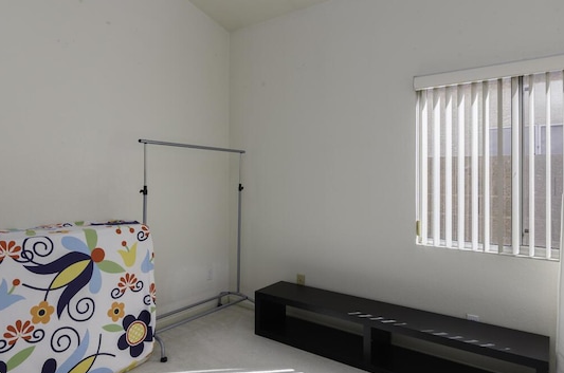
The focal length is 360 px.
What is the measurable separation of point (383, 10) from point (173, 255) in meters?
2.51

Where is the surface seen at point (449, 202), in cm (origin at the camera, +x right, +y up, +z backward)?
(110, -10, -246)

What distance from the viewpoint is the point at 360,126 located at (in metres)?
2.75

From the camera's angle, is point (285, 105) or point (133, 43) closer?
point (133, 43)

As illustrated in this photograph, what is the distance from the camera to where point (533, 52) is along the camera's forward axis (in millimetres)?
2136

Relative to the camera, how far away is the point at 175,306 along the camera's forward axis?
3007 millimetres

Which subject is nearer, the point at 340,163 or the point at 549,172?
the point at 549,172

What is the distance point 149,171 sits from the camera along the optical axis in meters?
2.80

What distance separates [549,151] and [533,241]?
529 mm

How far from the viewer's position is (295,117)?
308 cm

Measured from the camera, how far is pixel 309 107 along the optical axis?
3.00 metres

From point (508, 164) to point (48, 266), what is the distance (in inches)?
105

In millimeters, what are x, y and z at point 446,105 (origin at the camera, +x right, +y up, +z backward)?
(1090, 546, -2452)

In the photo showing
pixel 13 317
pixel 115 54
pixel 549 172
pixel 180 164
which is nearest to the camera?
pixel 13 317

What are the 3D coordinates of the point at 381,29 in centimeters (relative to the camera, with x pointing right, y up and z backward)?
(73, 116, -265)

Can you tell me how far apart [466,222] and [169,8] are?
2.77 meters

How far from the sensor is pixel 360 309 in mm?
2483

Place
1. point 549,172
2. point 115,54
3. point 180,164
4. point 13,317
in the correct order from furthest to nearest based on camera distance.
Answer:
point 180,164 > point 115,54 > point 549,172 > point 13,317

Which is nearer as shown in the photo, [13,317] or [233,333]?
[13,317]

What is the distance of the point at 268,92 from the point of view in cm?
323

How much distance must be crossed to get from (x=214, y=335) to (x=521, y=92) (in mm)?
2633

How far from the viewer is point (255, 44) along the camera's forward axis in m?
3.32

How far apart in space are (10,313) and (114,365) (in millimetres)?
676
